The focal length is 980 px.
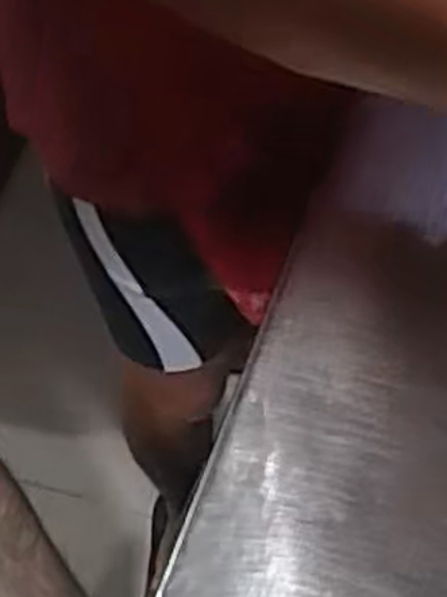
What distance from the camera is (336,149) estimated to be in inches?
27.35

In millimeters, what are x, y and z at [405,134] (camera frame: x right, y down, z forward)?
(126, -113, 672)

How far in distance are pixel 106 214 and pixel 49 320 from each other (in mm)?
582

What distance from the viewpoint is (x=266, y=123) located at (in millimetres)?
697

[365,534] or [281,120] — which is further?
[281,120]

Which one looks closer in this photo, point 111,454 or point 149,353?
point 149,353

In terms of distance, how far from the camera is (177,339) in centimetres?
83.0

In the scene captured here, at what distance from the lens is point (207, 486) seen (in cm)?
56.7

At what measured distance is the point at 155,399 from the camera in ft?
2.996

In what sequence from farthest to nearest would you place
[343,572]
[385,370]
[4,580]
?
1. [385,370]
2. [343,572]
3. [4,580]

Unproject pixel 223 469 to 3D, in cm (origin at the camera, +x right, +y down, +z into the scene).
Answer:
(0.0, 9.9, 56.9)

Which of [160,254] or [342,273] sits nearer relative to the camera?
[342,273]

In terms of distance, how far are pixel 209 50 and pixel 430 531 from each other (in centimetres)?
34.5

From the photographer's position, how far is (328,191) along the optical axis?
707 mm

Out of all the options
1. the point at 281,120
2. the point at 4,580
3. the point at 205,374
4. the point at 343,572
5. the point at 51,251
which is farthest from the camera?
the point at 51,251

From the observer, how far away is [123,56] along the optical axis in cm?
68.0

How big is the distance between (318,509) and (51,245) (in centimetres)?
78.9

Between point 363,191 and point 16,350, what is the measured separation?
2.472 ft

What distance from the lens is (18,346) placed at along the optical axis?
133.4 centimetres

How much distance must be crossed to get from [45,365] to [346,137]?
0.757 meters

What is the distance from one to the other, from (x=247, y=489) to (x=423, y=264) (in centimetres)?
18.3

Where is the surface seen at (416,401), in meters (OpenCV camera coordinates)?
(0.116, 0.062, 0.585)

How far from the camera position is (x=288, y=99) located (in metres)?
0.680
